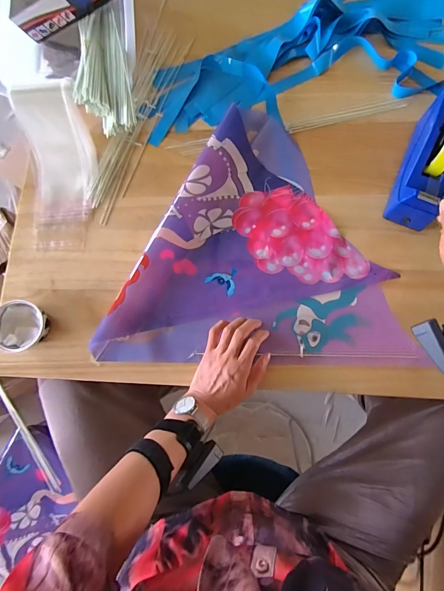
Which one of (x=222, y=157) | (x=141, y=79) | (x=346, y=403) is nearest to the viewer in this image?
(x=222, y=157)

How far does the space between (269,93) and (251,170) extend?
0.522 ft

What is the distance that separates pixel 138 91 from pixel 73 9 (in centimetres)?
17.8

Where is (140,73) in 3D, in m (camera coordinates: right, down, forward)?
(-0.157, -0.436, 0.647)

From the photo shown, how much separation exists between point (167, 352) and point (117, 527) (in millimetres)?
248

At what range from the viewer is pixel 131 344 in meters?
0.582

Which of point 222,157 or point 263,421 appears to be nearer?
point 222,157

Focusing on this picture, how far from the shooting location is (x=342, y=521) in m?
0.492

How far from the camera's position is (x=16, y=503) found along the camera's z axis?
86.3cm

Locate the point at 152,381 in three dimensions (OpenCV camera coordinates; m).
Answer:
(-0.113, 0.141, 0.583)

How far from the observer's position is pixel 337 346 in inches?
21.35

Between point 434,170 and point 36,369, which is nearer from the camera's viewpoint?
point 434,170

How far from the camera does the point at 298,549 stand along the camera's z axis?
0.419 metres

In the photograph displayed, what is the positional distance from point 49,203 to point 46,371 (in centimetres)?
30.3

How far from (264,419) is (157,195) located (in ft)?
2.484

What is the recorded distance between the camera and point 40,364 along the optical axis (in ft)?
1.956

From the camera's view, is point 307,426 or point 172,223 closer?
point 172,223

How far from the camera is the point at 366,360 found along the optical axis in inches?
21.07

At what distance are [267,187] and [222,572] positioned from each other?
0.524 m

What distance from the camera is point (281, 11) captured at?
65.3cm

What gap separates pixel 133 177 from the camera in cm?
62.4

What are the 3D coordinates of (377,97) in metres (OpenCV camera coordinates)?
(0.299, -0.380, 0.587)

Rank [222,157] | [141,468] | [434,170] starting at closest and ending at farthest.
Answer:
[141,468]
[434,170]
[222,157]
